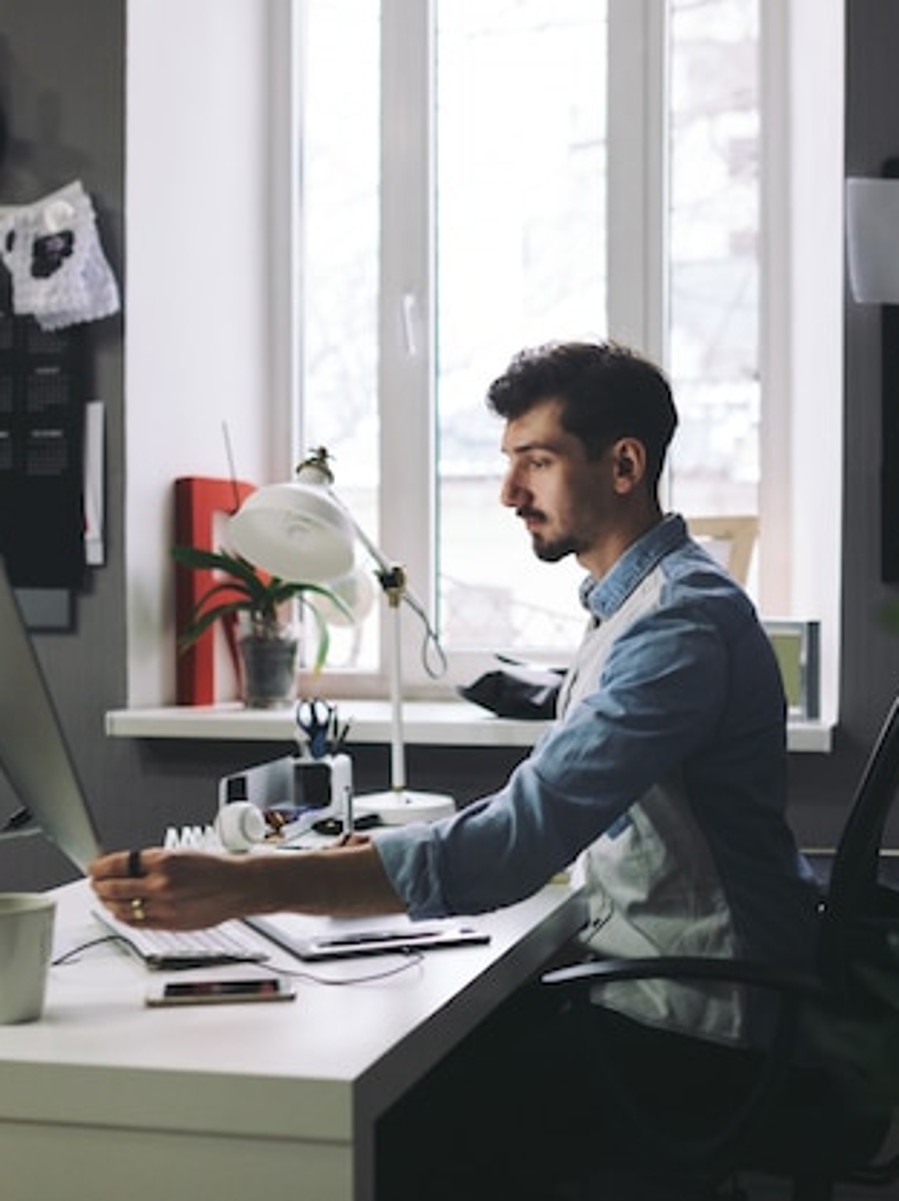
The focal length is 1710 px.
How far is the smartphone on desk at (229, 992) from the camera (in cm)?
152.3
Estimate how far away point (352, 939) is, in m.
1.789
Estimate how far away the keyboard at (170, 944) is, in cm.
173.8
